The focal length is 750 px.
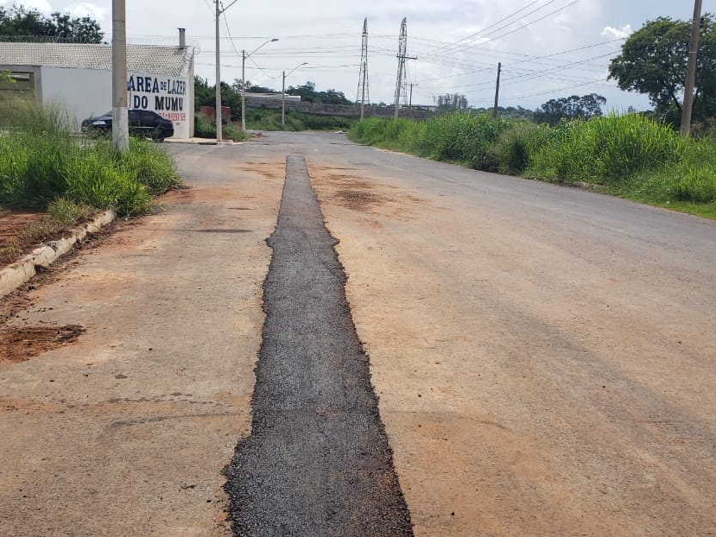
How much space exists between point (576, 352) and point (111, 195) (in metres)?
7.37

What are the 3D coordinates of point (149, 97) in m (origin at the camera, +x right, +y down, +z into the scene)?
(-11.89, -9.74, 42.75)

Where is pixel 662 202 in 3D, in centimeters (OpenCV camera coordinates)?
(633, -138, 1580)

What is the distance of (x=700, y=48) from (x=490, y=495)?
50.6 m

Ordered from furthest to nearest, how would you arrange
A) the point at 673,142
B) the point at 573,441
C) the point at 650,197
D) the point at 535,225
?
the point at 673,142 → the point at 650,197 → the point at 535,225 → the point at 573,441

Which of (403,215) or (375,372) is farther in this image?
(403,215)

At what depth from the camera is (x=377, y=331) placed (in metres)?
5.07

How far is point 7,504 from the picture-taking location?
285 centimetres

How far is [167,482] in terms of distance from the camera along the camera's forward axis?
3038 millimetres

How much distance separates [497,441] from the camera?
137 inches

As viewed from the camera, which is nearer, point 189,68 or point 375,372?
point 375,372

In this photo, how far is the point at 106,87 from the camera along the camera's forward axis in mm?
41832

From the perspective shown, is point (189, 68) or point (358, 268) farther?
point (189, 68)

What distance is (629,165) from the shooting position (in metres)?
19.2

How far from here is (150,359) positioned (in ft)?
14.7

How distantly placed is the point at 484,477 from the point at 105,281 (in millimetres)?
4362

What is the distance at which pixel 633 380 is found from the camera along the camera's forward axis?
4344 mm

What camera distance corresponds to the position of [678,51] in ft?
159

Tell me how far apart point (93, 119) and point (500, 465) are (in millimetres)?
32191

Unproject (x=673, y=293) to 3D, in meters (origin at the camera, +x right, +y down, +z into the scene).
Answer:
(2.72, 0.21, 6.55)

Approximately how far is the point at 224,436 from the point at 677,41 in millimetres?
51789

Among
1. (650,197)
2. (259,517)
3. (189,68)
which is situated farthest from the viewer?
(189,68)

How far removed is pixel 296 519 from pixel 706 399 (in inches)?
98.2
